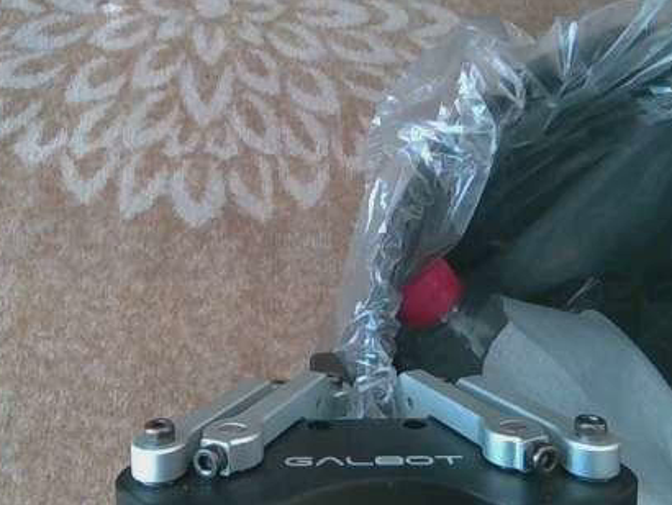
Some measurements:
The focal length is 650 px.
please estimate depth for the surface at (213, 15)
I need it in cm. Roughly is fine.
57 centimeters

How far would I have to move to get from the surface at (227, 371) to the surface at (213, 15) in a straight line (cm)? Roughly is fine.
33 centimeters

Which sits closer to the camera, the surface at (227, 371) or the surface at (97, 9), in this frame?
the surface at (227, 371)

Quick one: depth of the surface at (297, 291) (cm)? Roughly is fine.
47 centimeters

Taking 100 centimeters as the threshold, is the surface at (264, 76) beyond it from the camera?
no

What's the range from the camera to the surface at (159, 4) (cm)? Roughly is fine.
57 centimeters

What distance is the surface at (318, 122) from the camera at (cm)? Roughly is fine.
54 centimeters

